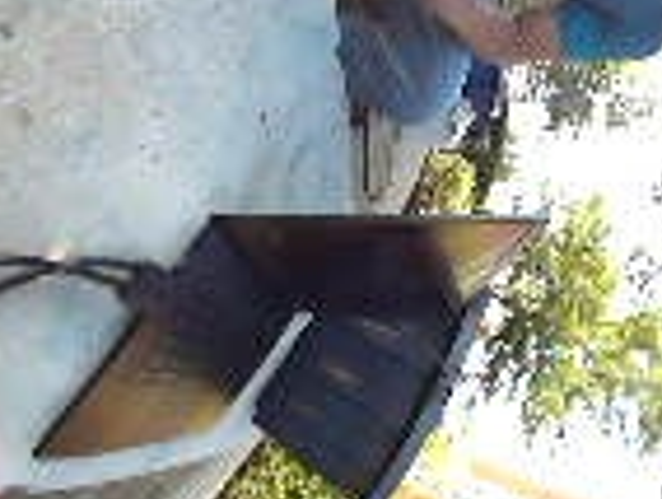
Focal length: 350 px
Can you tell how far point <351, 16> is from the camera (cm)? 54.6 cm from the camera.
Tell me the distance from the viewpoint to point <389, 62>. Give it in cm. Estimated at 54.2 cm.
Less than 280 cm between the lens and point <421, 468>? no
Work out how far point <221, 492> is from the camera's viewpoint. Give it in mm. I'd estimate 3868 mm.
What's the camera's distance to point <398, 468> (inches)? Somewhere near 23.5 in.
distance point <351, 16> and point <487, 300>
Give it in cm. About 57.3 cm, straight-line.
